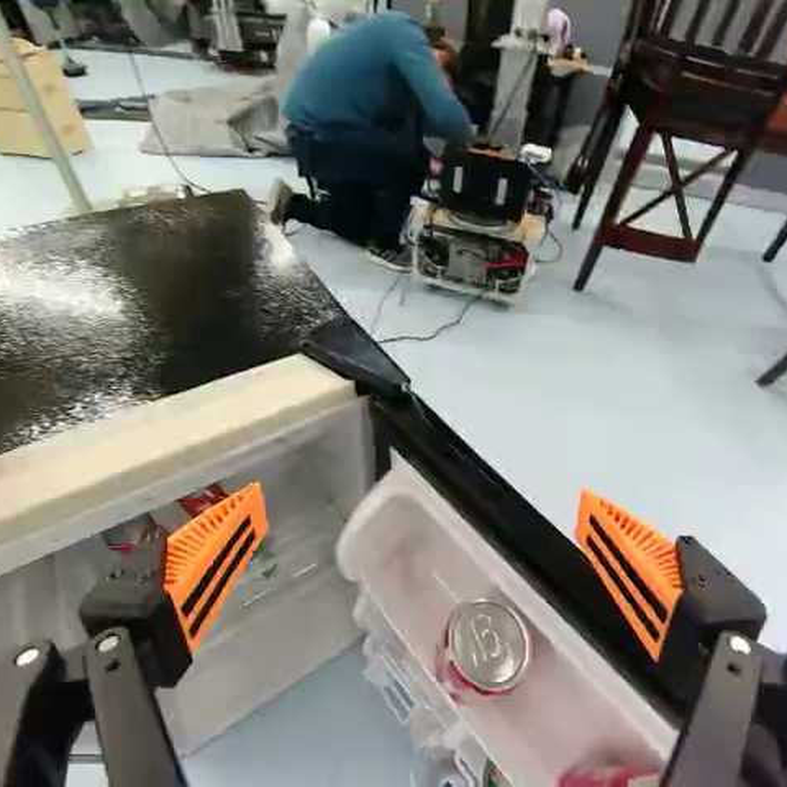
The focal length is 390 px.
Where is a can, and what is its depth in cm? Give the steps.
Position in the image: (487, 648)
Endpoints: (445, 646), (530, 646)
Apparent size = 530 - 445 = 85 px
Physical size ≈ 5.4 cm
Depth = focal length · physical size / apparent size = 390 · 5.4 / 85 = 24.8 cm
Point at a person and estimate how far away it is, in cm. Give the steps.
Position in the image: (369, 123)
Endpoints: (324, 227), (422, 29)
Apparent size = √((422 - 324)² + (227 - 29)²) = 221 px
Physical size ≈ 93.4 cm
Depth = focal length · physical size / apparent size = 390 · 93.4 / 221 = 164.8 cm
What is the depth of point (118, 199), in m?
2.183
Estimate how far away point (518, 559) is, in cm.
23.6
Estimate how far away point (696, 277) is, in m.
2.081
